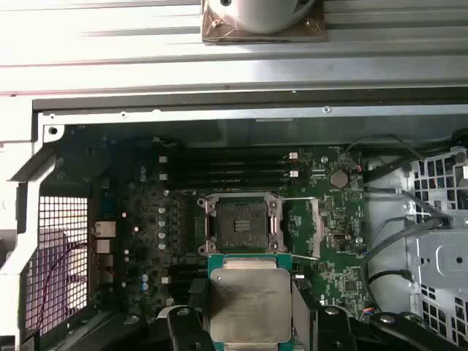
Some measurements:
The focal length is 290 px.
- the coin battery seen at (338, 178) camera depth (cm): 33
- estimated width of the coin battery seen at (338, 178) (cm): 2
